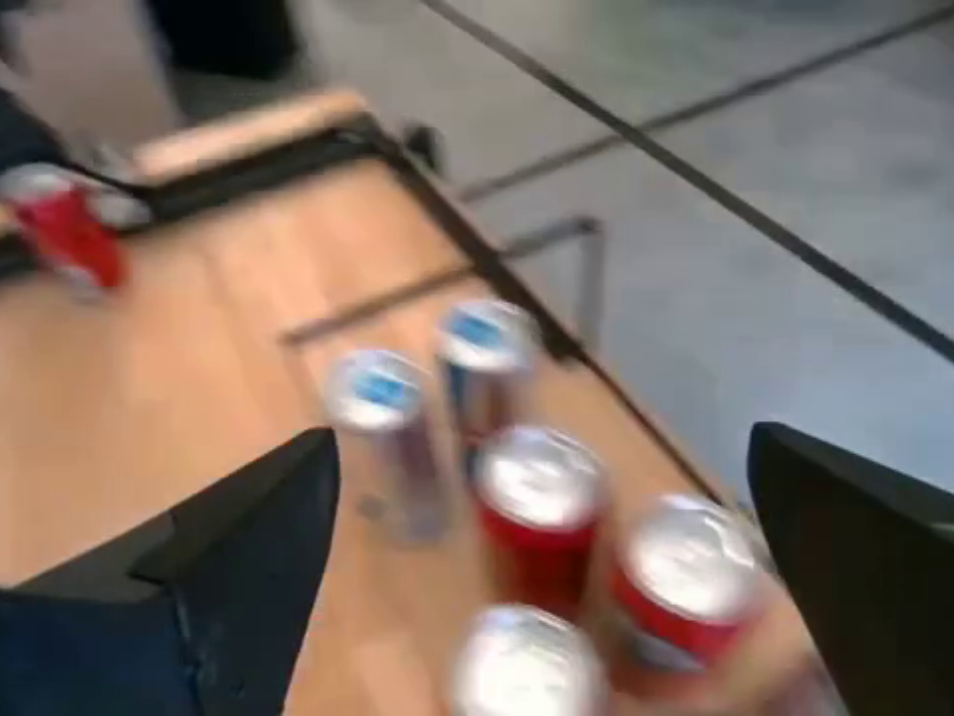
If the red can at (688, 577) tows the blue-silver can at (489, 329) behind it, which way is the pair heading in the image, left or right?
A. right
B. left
A. right
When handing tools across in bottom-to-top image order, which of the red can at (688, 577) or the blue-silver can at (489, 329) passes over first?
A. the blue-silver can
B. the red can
B. the red can
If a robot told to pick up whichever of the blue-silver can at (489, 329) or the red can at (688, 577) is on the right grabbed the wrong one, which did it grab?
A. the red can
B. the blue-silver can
B. the blue-silver can
